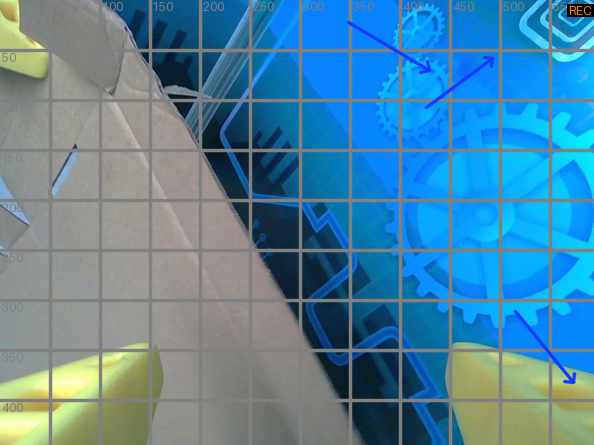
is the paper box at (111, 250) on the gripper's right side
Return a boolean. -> false
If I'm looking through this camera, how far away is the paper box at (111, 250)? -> Depth: 22.2cm.
